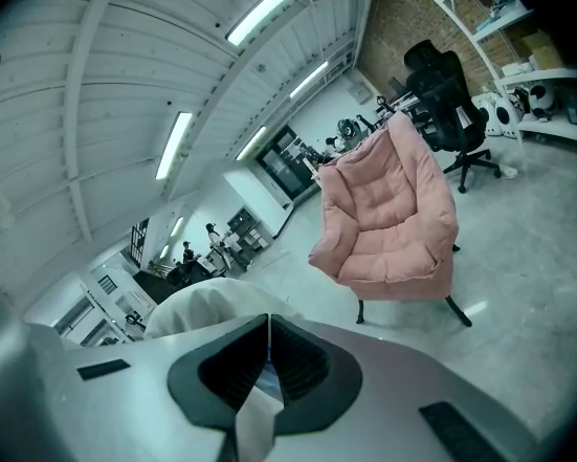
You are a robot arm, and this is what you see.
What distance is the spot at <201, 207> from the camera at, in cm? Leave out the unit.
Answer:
461.3
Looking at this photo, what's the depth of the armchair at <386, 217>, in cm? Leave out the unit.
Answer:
80.9
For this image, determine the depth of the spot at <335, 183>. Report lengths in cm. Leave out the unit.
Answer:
97.8
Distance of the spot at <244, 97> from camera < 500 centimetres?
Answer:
yes
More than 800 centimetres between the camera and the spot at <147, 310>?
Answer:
no
